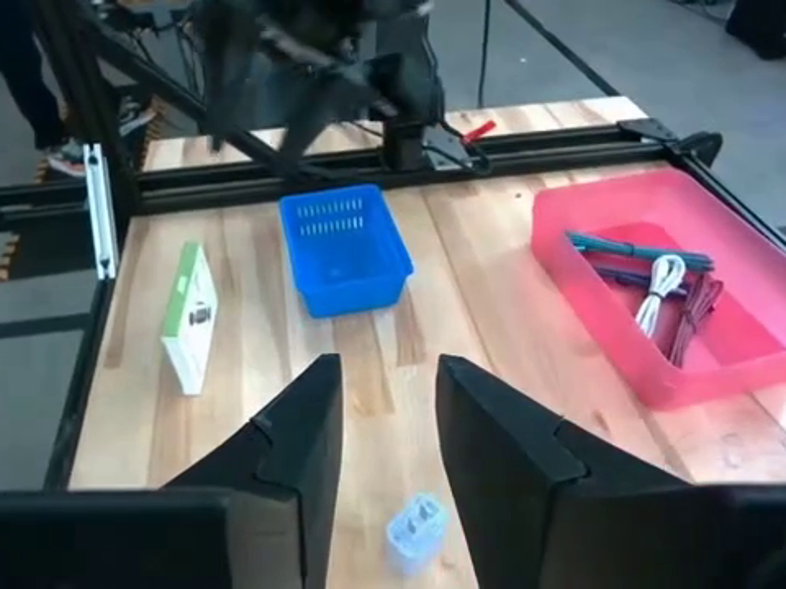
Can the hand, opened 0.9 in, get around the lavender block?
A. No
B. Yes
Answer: A
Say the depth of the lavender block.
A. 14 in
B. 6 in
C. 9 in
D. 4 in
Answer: A
